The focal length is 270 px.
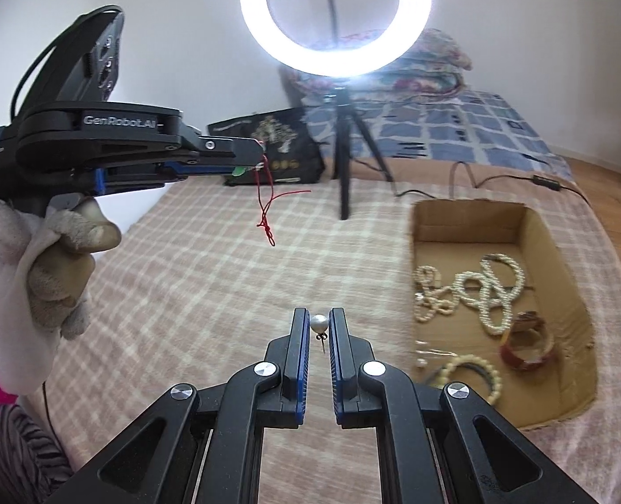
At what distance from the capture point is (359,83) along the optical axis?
94.3 cm

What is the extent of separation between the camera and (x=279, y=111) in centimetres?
44.7

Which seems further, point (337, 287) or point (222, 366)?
point (337, 287)

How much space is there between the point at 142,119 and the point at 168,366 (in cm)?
28.3

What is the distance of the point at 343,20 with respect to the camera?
1.050 metres

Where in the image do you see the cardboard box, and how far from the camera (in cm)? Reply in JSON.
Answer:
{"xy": [546, 234], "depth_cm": 22.3}

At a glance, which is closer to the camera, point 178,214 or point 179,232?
point 179,232

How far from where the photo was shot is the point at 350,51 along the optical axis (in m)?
0.288

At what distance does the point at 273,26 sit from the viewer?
0.290 metres

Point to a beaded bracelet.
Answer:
(475,371)

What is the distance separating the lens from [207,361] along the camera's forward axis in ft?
0.892

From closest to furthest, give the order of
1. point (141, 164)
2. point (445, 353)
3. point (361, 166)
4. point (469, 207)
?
point (141, 164)
point (445, 353)
point (469, 207)
point (361, 166)

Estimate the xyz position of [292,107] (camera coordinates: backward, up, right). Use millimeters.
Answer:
(-1137, 671, -89)

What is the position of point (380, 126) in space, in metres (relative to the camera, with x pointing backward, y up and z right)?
(-0.754, 0.386, 0.212)

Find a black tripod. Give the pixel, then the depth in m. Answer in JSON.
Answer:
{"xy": [344, 128], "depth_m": 0.377}

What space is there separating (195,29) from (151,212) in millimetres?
568

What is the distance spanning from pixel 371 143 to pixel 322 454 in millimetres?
430

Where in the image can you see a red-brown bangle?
(525, 345)

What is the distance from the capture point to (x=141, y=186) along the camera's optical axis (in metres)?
0.162

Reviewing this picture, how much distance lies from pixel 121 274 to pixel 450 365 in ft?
1.719

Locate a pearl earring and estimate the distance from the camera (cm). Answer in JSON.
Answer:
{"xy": [318, 324], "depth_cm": 13.1}

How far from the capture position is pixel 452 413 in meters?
0.054
